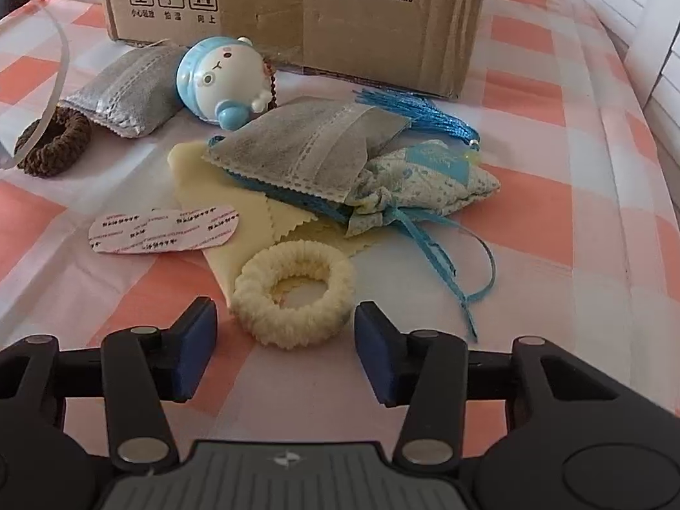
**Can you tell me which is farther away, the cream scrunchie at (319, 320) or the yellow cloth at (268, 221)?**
The yellow cloth sits farther back.

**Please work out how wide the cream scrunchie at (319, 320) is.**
Somewhere near 41 millimetres.

